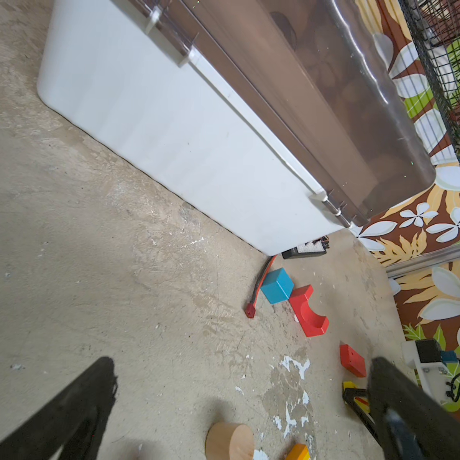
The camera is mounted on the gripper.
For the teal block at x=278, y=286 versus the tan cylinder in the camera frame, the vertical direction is up.
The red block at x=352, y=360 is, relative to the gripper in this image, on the right.
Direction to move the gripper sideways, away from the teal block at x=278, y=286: left.
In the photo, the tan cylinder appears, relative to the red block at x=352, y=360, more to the left.
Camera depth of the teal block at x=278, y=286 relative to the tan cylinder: farther.
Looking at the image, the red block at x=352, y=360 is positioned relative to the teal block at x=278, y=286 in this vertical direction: down.
